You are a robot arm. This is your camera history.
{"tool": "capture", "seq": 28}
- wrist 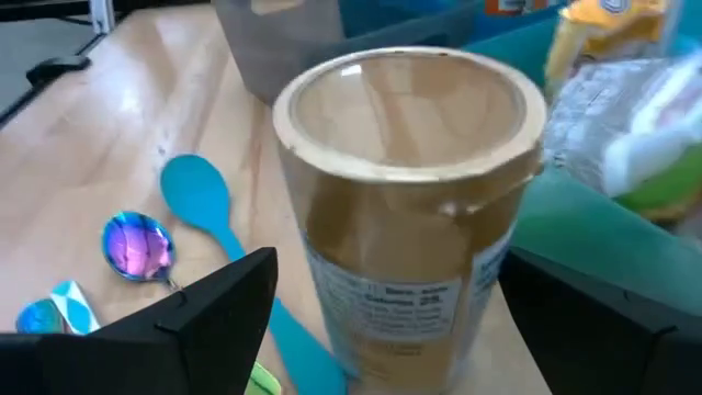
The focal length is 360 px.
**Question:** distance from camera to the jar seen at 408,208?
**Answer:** Approx. 62 mm

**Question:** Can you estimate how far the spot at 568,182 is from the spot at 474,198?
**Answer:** Approx. 78 mm

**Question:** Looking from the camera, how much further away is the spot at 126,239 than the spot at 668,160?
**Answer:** Approx. 62 mm

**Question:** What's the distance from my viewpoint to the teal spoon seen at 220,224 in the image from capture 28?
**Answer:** Approx. 198 mm

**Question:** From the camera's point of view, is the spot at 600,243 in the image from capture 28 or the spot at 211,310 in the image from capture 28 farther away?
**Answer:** The spot at 600,243 in the image from capture 28

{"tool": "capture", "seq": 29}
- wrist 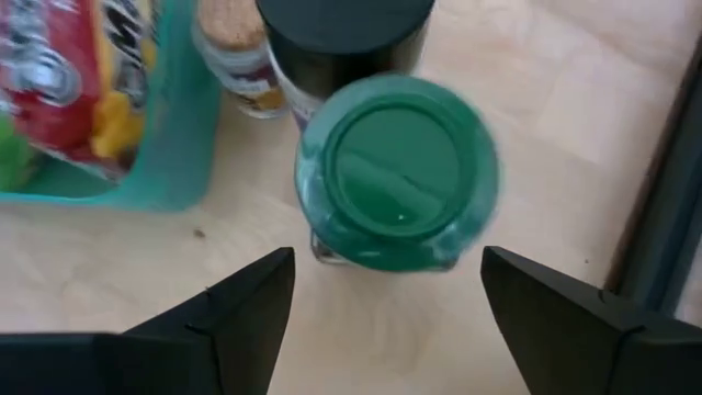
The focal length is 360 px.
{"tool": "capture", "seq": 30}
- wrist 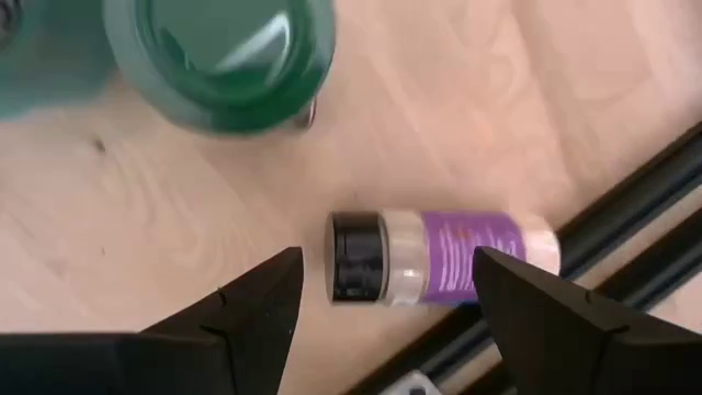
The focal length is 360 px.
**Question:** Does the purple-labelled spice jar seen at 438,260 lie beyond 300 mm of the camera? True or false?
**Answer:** False

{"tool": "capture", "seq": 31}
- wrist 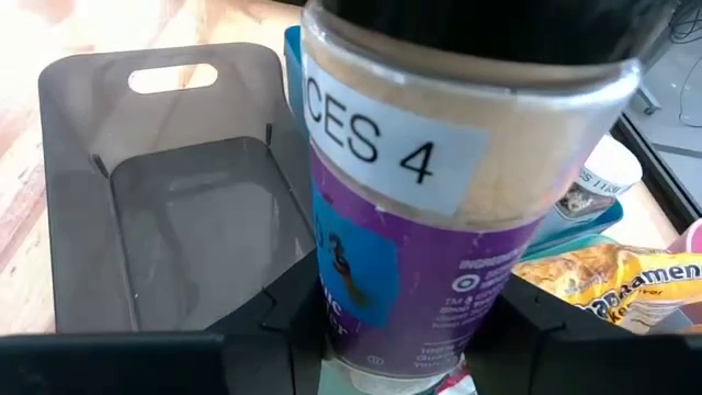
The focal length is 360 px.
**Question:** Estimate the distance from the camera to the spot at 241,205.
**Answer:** Approx. 263 mm

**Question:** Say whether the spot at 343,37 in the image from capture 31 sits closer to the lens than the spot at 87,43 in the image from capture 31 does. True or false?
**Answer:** True

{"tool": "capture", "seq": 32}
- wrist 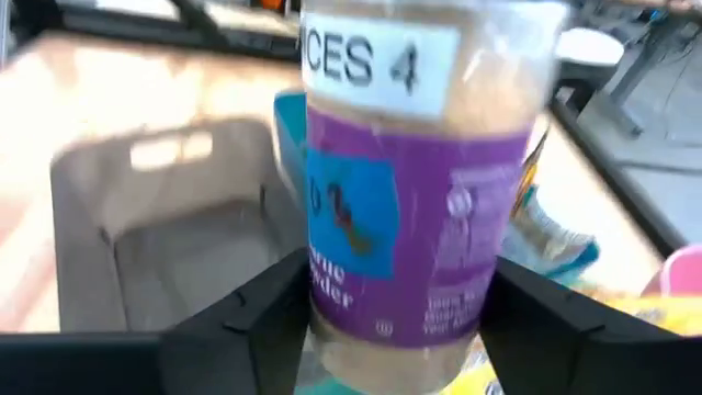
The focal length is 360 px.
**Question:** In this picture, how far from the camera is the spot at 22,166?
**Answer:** Approx. 281 mm

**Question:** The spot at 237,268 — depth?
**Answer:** Approx. 260 mm

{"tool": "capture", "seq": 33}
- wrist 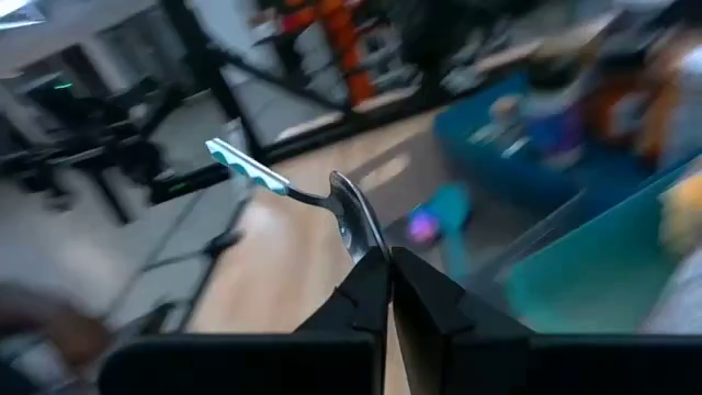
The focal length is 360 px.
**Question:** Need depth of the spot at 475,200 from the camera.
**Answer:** Approx. 375 mm

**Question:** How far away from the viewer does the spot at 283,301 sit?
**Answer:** Approx. 367 mm

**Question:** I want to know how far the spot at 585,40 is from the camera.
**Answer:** Approx. 358 mm

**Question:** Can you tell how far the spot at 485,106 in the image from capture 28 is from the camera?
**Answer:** Approx. 83 mm

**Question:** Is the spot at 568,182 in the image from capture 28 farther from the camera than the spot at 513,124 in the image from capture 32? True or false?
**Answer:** True

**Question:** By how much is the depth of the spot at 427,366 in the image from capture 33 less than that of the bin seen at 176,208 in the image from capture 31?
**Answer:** 180 mm

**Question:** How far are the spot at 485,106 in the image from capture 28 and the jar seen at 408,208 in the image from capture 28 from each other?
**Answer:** Approx. 38 mm

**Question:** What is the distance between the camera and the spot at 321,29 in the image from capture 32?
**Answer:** Approx. 61 mm

